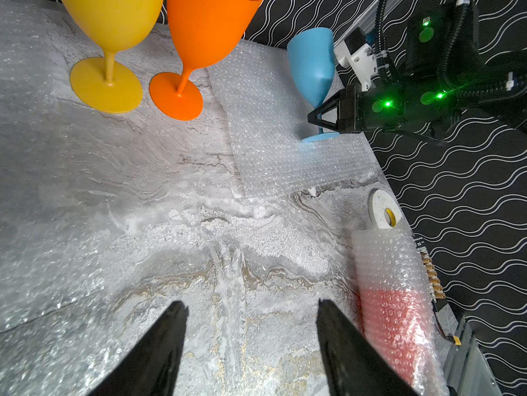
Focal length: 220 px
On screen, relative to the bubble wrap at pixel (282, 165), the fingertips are lower.
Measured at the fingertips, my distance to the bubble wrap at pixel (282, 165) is 0.311m.
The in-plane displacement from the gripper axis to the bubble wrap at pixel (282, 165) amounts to 0.047m to the right and 0.049m down.
